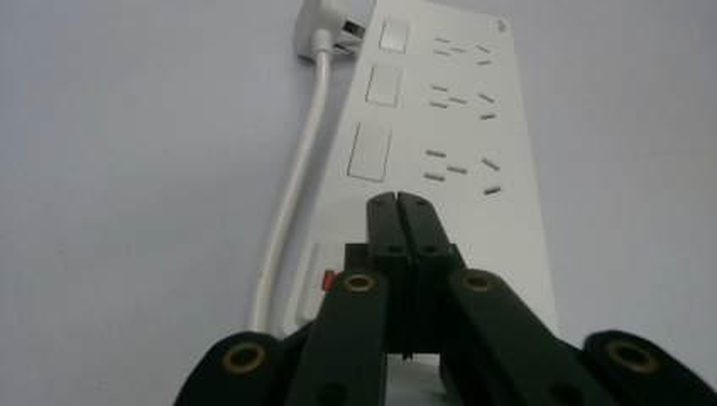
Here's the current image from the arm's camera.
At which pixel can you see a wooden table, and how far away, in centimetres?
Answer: I can't find the wooden table in this picture.
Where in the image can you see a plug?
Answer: column 325, row 29
